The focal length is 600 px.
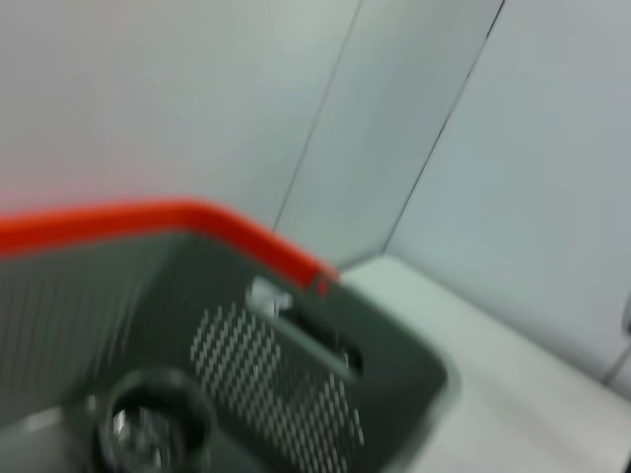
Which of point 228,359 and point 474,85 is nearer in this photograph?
point 228,359

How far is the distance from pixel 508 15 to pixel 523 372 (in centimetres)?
48.1

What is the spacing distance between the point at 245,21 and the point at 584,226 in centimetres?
58.8

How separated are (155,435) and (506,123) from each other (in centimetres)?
63.4

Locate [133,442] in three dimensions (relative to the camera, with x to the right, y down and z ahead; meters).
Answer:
(-0.127, 0.147, 0.438)

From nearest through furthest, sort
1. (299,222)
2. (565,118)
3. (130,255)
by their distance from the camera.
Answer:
(130,255), (299,222), (565,118)

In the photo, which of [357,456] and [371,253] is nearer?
[357,456]

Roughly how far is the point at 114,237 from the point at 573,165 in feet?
2.087

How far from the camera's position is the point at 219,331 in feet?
1.598

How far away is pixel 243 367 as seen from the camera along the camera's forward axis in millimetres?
485

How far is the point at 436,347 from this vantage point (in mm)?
405

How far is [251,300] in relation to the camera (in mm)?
473

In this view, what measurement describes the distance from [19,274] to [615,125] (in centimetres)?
71.5

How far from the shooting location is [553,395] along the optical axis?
0.798 meters

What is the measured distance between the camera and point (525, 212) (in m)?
0.859

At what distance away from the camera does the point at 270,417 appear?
0.482 meters

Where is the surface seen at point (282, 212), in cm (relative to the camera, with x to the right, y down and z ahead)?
(-2.8, -3.0, 63.7)

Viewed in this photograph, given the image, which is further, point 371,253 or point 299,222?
point 371,253

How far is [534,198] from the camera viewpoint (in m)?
0.847

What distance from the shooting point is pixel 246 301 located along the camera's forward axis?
471 mm

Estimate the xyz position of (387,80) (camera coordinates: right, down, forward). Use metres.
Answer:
(0.087, -0.177, 0.665)

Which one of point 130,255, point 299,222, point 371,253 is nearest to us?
point 130,255

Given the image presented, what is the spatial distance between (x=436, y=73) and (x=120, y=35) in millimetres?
492
